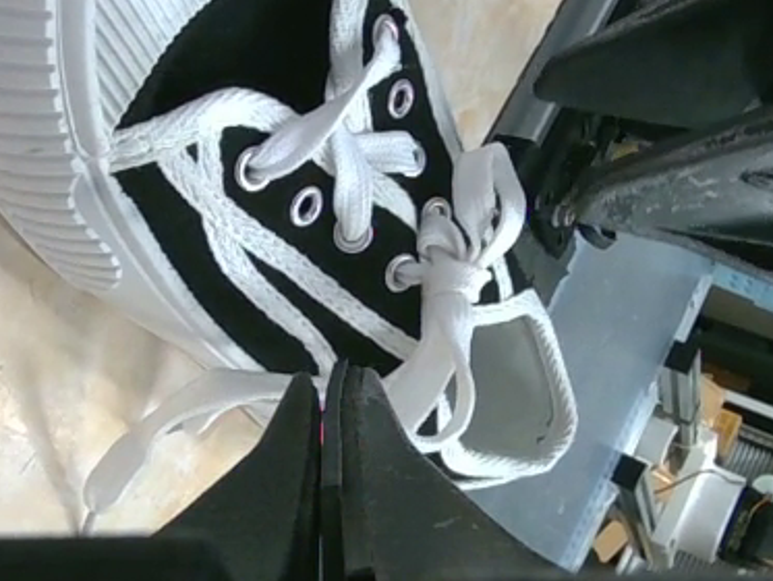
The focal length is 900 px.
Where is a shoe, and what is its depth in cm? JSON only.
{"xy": [197, 117], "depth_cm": 16.1}
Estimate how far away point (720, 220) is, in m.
0.207
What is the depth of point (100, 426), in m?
0.234
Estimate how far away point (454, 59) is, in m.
0.328
